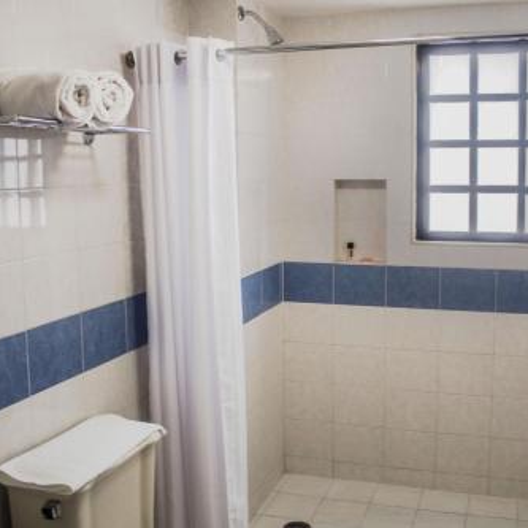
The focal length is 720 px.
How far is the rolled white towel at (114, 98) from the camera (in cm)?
210.9
